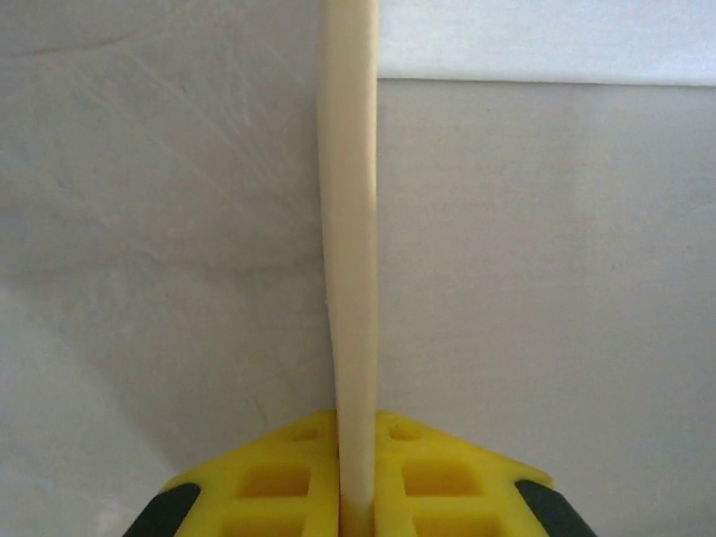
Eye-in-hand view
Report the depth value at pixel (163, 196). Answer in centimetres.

I'd estimate 9.5 centimetres.

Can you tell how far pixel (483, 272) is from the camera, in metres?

It's about 0.106 metres away.

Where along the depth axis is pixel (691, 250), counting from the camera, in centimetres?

Pixel (691, 250) sits about 11.7 centimetres away.

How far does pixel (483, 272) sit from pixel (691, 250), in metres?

Approximately 0.061 metres.

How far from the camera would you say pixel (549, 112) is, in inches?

About 4.2 inches from the camera.

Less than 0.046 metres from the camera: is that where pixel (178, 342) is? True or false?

False

